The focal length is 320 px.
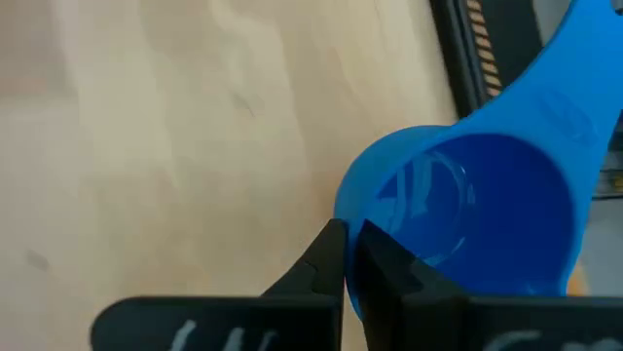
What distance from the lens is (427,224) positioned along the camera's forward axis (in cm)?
14.1

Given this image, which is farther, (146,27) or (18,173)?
(146,27)

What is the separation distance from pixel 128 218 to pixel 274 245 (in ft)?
0.310

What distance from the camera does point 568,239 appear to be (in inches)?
4.41

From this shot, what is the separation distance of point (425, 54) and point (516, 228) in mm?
214

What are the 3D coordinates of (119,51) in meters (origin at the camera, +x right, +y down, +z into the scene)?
(-0.124, -0.081, 0.200)

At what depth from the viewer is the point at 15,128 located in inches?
6.96

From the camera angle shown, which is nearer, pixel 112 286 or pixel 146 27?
pixel 112 286

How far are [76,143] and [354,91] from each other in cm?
19.7

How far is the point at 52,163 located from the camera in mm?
181

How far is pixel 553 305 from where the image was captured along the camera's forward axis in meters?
0.035

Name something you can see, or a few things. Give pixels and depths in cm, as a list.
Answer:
- blue measuring cup (467, 214): 14.1 cm
- handle (584, 58): 9.8 cm

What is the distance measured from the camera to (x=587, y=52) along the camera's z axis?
3.84 inches

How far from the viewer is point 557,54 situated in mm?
96

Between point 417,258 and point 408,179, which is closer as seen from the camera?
point 417,258

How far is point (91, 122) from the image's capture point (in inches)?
7.50

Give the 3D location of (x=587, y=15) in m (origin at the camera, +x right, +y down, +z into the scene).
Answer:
(0.084, -0.050, 0.096)

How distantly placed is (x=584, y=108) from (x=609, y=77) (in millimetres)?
13
